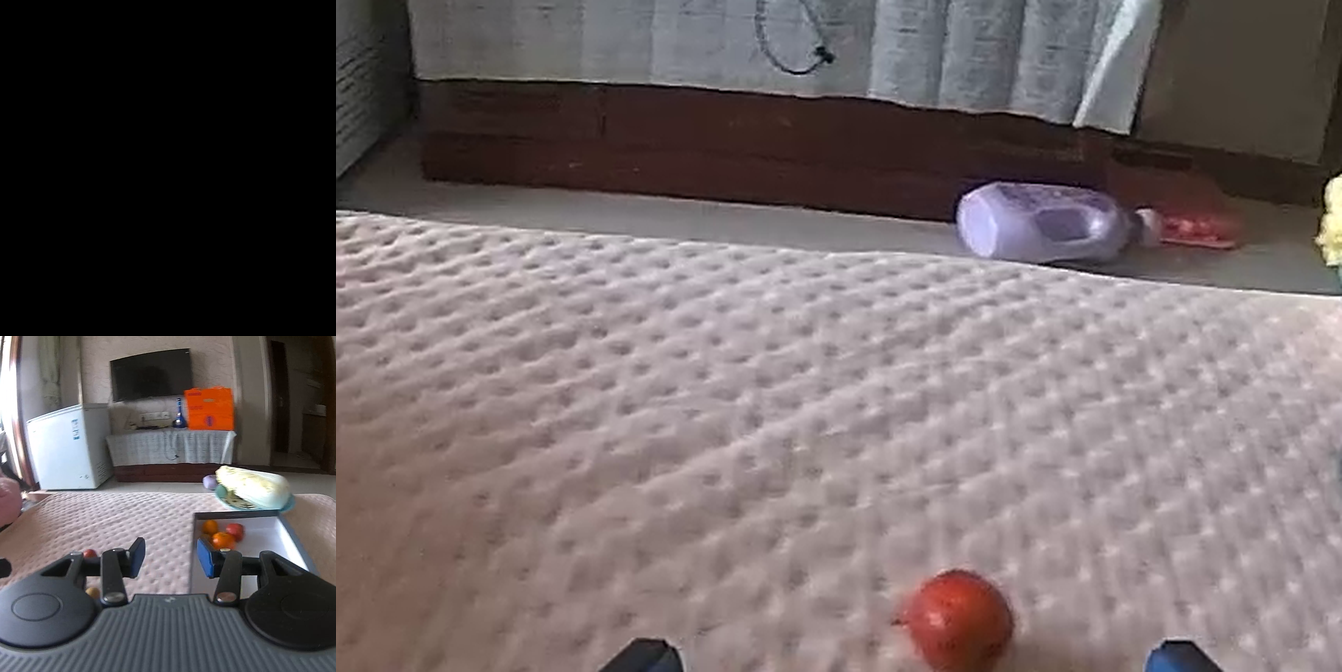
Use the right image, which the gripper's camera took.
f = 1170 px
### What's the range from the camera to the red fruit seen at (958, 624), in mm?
329mm

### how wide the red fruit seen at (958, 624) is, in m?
0.033m

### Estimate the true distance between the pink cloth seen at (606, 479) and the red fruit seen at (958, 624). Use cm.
14.7cm

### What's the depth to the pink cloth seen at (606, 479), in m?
0.403m

